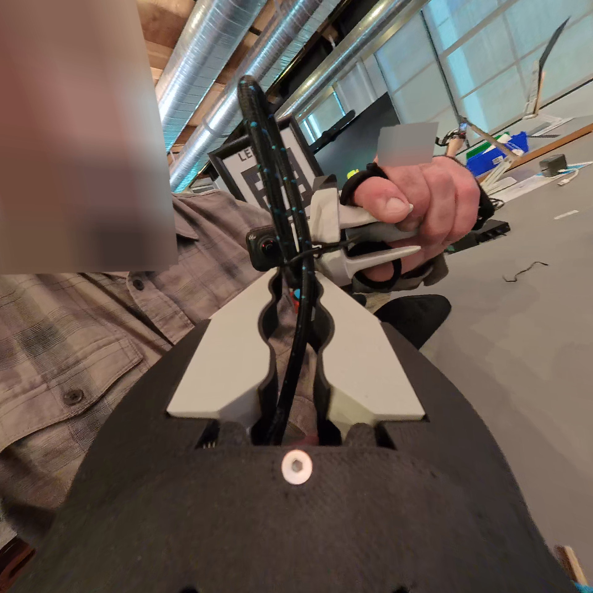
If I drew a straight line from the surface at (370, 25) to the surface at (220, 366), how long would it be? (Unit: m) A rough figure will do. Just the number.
4.9
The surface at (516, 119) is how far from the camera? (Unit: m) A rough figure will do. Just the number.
3.6
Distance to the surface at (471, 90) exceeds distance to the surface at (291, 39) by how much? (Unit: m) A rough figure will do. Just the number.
1.0
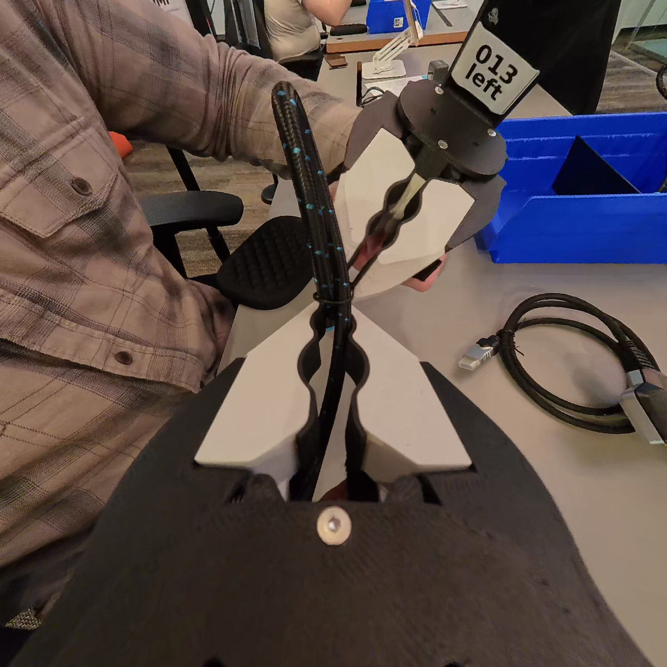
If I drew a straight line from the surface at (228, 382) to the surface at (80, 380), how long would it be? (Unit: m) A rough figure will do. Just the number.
0.2
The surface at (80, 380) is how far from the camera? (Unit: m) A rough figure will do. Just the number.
0.2
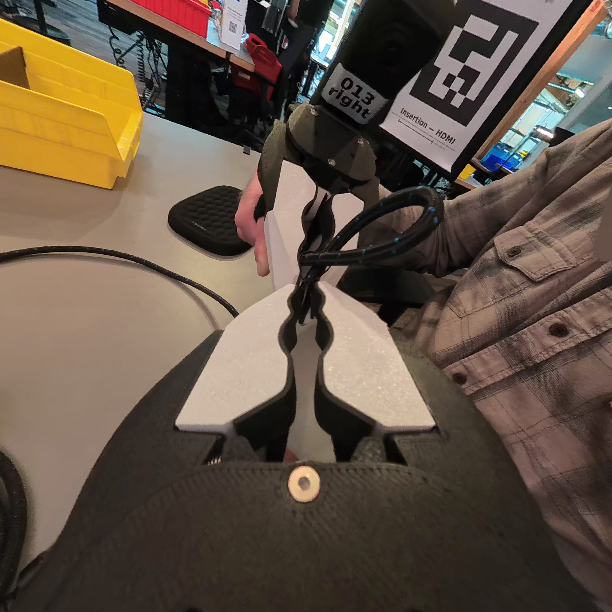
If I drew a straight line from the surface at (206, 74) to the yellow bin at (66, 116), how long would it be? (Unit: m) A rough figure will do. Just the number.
2.5
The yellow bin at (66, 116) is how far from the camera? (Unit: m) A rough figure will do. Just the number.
0.3
